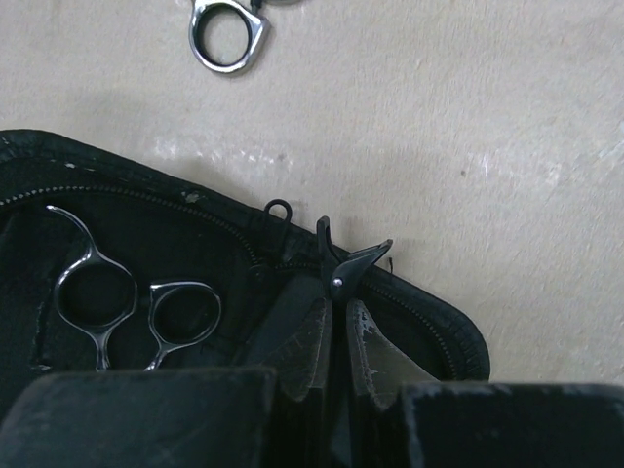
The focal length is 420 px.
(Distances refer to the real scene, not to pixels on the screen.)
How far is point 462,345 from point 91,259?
0.134 meters

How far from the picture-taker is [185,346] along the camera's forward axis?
16.8 centimetres

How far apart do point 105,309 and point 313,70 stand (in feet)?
0.379

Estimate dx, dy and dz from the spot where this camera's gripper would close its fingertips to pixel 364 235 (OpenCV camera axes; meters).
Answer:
(0.009, -0.028, 0.013)

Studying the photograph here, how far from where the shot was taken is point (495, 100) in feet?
0.479

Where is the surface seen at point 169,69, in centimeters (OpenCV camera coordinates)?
(-5.5, -6.4, 16.9)

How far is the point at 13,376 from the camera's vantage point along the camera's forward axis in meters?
0.156

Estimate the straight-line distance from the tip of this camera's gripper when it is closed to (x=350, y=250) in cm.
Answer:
2.7

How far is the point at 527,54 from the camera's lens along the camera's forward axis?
142 millimetres

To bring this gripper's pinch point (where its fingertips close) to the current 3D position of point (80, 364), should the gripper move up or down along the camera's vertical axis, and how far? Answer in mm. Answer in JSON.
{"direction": "down", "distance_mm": 20}

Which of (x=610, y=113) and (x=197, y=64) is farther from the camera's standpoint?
(x=197, y=64)

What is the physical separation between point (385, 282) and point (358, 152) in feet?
0.161

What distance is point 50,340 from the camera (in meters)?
0.156

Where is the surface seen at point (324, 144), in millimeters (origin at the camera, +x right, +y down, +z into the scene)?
(5, -34, 160)

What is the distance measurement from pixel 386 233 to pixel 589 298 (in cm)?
7.8

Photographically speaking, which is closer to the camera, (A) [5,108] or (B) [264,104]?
(B) [264,104]

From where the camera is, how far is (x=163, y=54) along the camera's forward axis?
6.66 inches

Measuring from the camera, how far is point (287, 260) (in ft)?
0.517

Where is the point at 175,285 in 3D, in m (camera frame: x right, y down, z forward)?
(-0.049, 0.019, 0.159)

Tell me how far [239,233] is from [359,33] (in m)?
0.084

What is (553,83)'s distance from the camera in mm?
141

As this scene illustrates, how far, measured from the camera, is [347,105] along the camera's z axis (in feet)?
0.514

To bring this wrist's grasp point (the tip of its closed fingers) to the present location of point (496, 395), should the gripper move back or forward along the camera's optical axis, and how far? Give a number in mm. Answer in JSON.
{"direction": "back", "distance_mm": 117}

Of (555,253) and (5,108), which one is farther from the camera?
(5,108)

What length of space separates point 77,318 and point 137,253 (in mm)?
34
